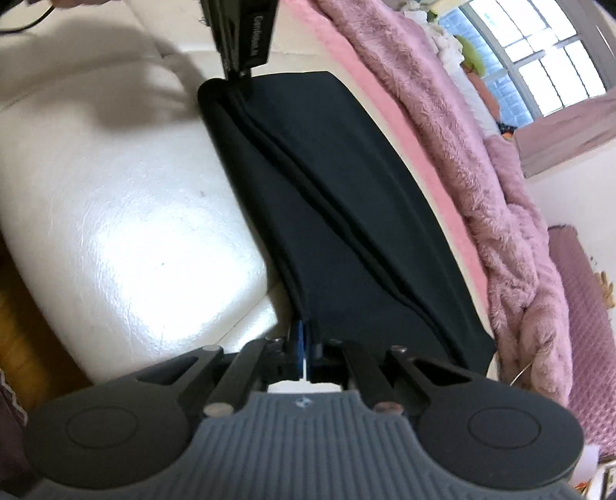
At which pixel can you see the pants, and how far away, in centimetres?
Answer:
(347,200), 22.8 cm
